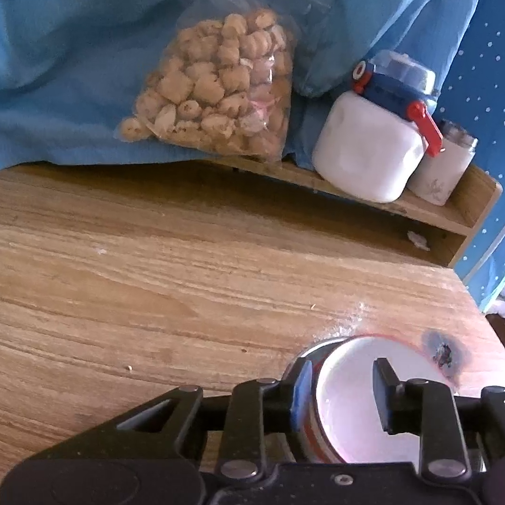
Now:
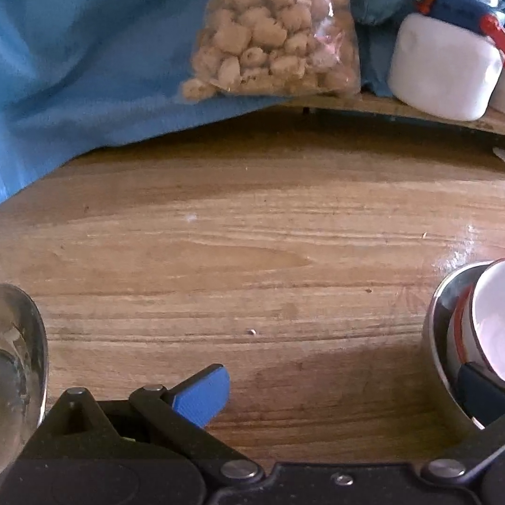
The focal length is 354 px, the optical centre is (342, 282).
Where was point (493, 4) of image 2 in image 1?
[427, 91]
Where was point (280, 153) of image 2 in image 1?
[197, 206]
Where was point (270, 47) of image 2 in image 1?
[206, 103]
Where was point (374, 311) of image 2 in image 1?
[245, 370]
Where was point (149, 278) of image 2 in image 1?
[51, 298]
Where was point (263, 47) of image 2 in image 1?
[199, 102]
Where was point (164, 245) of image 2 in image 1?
[71, 271]
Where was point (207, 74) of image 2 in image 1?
[145, 116]
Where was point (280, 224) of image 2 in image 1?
[178, 274]
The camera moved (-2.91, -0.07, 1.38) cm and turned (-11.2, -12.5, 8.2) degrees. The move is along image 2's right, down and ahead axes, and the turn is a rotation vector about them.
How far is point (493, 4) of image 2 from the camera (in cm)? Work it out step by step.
Same point in image 1: (427, 91)
Lens distortion: too large to triangulate
Depth ≈ 23.8 cm
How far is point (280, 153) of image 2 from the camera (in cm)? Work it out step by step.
Same point in image 1: (197, 206)
Lens distortion: too large to triangulate
Depth ≈ 35.0 cm
